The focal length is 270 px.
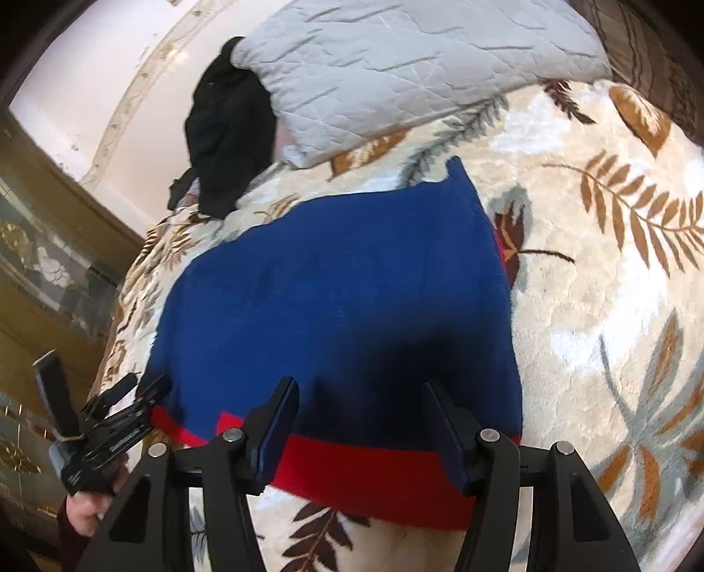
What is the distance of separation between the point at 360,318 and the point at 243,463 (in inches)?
4.65

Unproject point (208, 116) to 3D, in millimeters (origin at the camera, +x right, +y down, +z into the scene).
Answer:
(-351, -458, 446)

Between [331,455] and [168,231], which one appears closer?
[331,455]

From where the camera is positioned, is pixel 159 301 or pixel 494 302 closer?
pixel 494 302

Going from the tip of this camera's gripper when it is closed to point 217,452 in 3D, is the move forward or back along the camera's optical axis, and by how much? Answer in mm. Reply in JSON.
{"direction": "back", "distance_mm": 62}

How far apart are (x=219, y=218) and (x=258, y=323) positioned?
1.311 feet

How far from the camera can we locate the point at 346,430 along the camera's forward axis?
147 millimetres

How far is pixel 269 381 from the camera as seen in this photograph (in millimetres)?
187

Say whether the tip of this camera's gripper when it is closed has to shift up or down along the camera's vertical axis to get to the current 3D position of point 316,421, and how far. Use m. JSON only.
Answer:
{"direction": "down", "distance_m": 0.033}

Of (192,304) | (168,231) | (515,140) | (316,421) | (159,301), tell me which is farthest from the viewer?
(168,231)

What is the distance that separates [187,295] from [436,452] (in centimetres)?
33.3

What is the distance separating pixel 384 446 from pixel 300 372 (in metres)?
0.07

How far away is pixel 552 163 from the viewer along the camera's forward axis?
6.75 inches

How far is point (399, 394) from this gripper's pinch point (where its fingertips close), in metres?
0.03

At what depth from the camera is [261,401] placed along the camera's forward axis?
18.3 cm

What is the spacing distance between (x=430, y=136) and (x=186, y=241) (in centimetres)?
56.0

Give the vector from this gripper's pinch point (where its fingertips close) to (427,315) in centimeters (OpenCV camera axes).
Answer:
(3.9, -3.3, 2.0)

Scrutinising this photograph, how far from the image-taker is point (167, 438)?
225 mm

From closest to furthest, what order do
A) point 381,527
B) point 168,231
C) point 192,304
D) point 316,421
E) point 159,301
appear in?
point 381,527 < point 316,421 < point 192,304 < point 159,301 < point 168,231

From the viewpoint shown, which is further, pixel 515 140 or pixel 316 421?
pixel 515 140

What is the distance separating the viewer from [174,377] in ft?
0.82

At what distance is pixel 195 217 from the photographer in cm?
53.1

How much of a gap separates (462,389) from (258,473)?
103mm

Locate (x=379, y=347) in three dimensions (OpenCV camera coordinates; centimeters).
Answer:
(1.3, 2.2, 15.7)

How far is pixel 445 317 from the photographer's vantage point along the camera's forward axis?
0.14 meters

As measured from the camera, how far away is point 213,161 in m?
0.45

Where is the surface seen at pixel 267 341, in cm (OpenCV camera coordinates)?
(-7.1, 2.5, 20.4)
